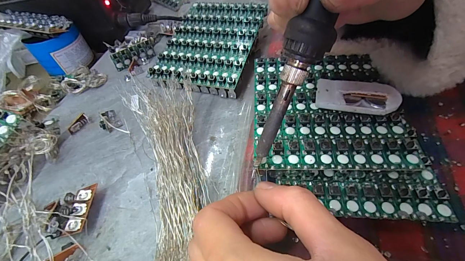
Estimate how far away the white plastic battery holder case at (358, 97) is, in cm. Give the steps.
Endpoints: (315, 93), (402, 101)
True size ≈ 5.9 cm
Size in pixels = √((402 − 315)² + (101 − 93)²) = 87 px
Focal length ≈ 240 px
Depth = focal length × true size / size in pixels = 240 × 5.9 / 87 = 16.3 cm
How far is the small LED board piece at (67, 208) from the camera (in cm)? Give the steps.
Endpoints: (97, 183), (46, 236)
True size ≈ 4.9 cm
Size in pixels = √((97 − 46)² + (236 − 183)²) = 74 px
Depth = focal length × true size / size in pixels = 240 × 4.9 / 74 = 15.9 cm
